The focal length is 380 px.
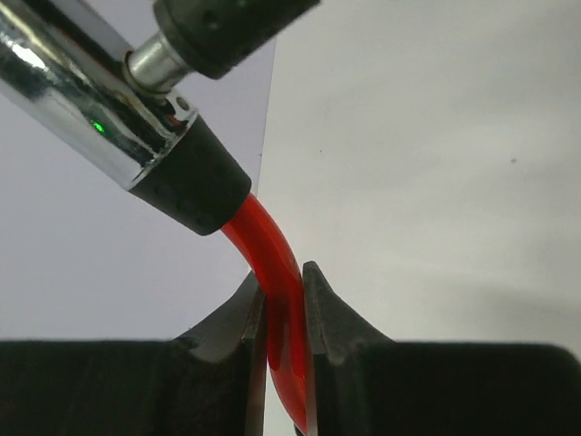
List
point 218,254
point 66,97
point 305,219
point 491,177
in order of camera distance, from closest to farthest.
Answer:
point 66,97 < point 491,177 < point 305,219 < point 218,254

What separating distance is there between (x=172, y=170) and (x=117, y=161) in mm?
10

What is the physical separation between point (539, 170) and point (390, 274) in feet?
0.479

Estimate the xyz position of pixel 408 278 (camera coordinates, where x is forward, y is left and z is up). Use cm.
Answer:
(32.3, -10.0, -5.1)

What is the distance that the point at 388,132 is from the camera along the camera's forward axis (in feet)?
1.192

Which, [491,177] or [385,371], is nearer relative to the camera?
[385,371]

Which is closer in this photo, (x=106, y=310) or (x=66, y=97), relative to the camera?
(x=66, y=97)

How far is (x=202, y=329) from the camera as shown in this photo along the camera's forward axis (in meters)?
0.083

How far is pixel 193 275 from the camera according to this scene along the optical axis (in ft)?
1.827

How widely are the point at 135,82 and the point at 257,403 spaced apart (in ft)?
0.229

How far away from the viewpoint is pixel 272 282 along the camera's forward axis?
106 mm

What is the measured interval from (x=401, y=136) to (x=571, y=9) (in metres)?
0.147

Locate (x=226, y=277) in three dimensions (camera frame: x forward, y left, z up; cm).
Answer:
(58.4, 9.6, -9.0)

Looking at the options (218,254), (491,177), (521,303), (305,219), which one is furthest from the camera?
(218,254)

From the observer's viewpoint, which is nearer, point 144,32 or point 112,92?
point 112,92

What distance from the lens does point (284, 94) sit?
0.555 meters

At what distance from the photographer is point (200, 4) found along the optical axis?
65 mm

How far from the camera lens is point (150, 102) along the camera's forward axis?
73mm

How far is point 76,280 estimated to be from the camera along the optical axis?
1.572 ft

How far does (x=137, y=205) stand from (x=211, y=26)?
485 mm

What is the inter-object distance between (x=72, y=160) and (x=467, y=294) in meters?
0.459

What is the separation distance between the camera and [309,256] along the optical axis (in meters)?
0.452

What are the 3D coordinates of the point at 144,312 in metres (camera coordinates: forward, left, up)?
(0.524, 0.200, -0.129)
